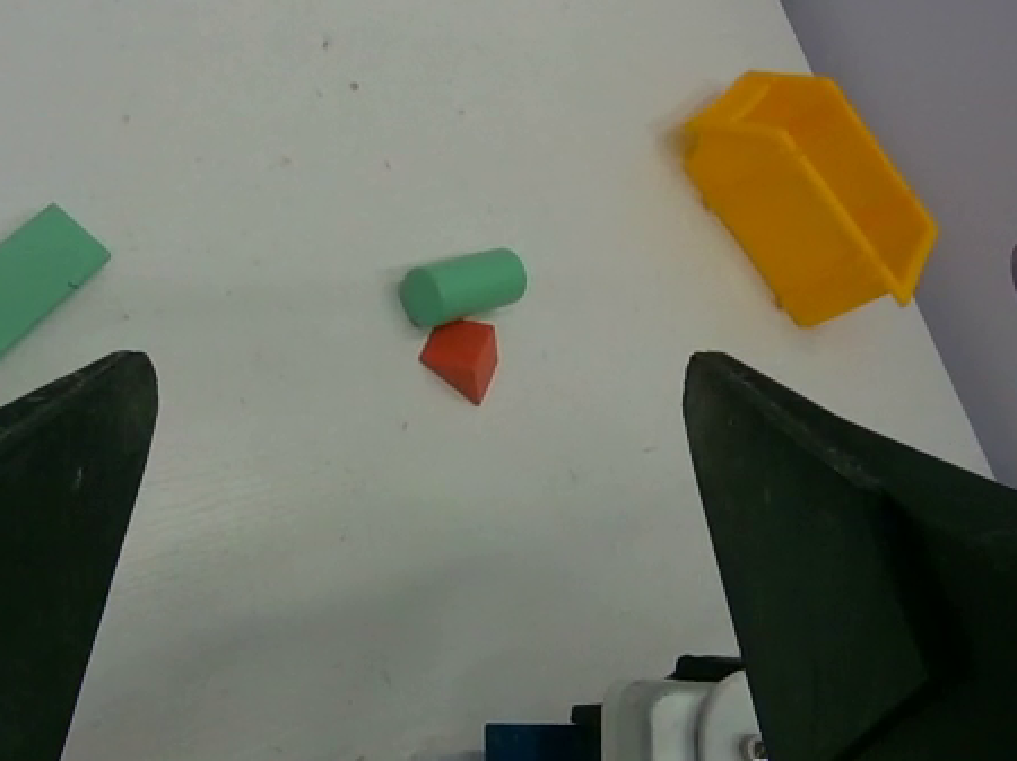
[request] Taking x to grow rightward, would the offset dx = x_object - x_centre for the yellow bin at <785, 161> be positive or negative?
[reply] positive
[request] Placing ten identical items end to end, which would make the longer row: ten of the yellow bin at <785, 161> or the mint green cylinder at <462, 285>?
[reply] the yellow bin
